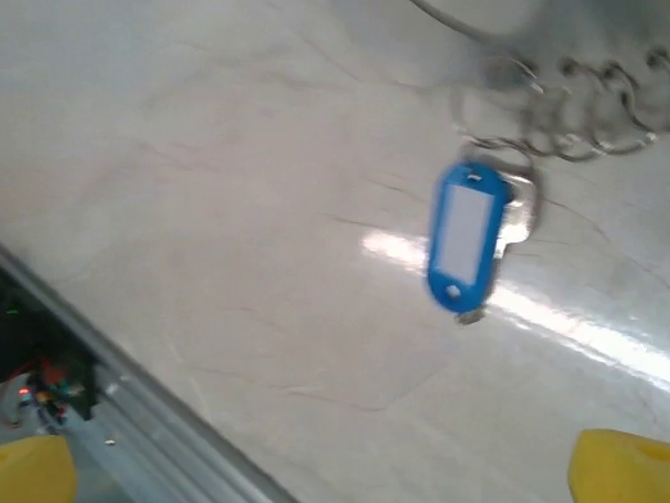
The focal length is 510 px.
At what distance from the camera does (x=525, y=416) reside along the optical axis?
16.1 centimetres

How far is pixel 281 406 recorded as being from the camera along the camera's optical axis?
23.8 centimetres

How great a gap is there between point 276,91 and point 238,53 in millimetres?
25

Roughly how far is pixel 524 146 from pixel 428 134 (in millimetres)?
29

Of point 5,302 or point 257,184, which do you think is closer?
point 257,184

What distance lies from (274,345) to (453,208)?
0.113 meters

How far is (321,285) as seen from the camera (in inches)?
7.96

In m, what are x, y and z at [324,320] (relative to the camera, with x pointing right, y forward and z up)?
(-0.005, 0.206, -0.028)

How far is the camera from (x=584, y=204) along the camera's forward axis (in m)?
0.136

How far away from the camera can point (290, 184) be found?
0.650ft

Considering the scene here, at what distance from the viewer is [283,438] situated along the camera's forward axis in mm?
244

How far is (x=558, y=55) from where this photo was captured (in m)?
0.131

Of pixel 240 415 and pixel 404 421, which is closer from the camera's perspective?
pixel 404 421

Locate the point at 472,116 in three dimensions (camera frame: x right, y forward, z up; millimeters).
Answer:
(40, 148, 39)

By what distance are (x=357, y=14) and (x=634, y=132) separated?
88 mm

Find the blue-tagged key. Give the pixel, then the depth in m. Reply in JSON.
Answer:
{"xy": [467, 236], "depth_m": 0.156}

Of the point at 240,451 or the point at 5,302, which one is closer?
the point at 240,451

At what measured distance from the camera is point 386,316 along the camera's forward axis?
18.5cm
